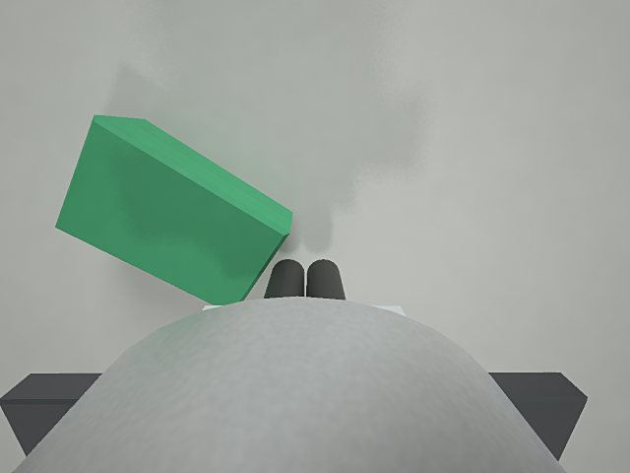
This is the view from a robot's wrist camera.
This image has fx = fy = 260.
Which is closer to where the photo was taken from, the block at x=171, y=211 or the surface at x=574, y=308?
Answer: the block at x=171, y=211
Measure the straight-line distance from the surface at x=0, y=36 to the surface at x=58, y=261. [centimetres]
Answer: approximately 8.4 centimetres
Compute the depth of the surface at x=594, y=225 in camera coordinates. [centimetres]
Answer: approximately 12.0 centimetres
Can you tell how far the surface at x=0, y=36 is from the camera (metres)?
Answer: approximately 0.088 metres
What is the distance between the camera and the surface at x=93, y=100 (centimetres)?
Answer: approximately 9.5 centimetres
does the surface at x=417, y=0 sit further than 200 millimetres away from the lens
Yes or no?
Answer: no
